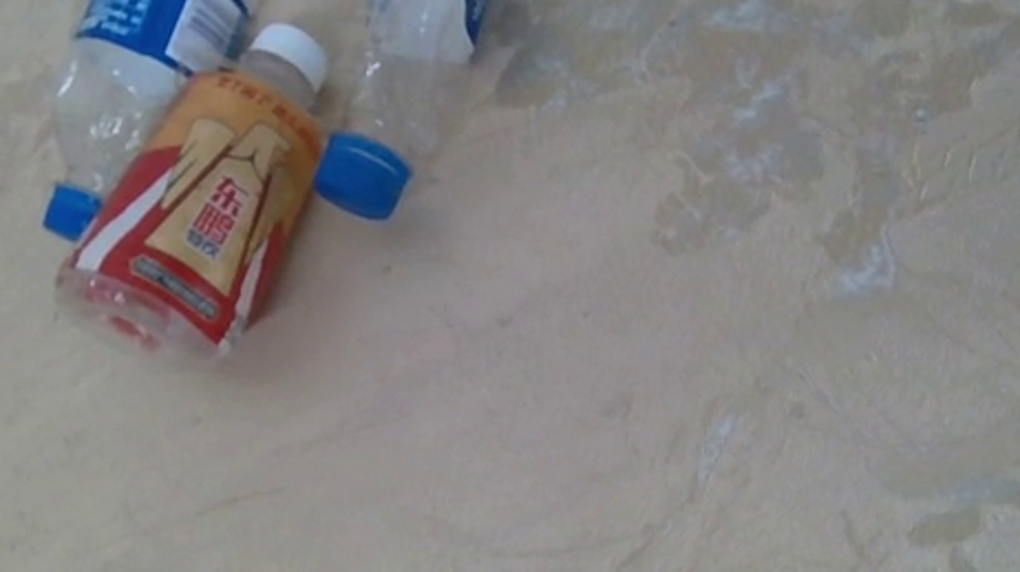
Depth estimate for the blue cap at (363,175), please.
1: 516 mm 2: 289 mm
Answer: 2
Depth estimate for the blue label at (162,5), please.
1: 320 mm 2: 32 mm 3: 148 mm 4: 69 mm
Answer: 1
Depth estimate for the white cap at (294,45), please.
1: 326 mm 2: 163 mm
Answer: 1
